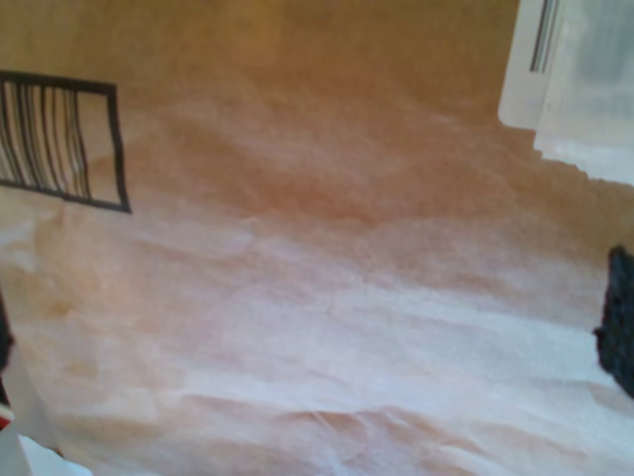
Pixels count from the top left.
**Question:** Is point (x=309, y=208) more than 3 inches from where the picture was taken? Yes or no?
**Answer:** Yes

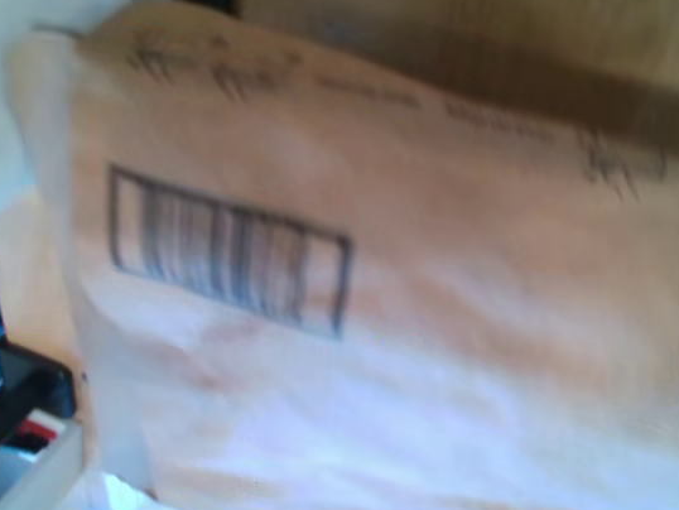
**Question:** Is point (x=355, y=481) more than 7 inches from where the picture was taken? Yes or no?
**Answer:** Yes

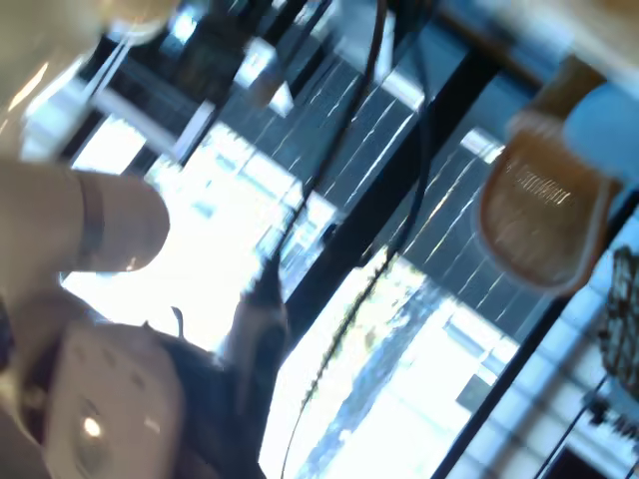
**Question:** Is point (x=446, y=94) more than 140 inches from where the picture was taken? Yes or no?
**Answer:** No

